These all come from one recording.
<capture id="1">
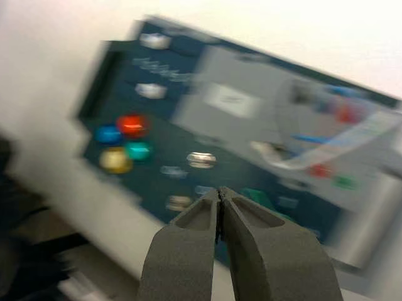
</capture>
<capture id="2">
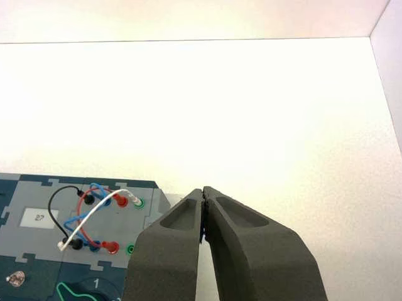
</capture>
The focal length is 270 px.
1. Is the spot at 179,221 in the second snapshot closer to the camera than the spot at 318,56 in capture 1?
yes
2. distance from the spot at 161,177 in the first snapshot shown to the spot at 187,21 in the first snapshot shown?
19.2 centimetres
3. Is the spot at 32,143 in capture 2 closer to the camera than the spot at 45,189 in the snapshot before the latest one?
yes
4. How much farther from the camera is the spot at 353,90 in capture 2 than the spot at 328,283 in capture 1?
34.3 centimetres
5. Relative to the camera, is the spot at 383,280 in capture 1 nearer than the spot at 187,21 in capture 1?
yes
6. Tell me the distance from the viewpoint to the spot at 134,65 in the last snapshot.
46.3 centimetres
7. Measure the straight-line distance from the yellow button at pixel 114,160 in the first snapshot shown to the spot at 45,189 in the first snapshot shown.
24.7 centimetres
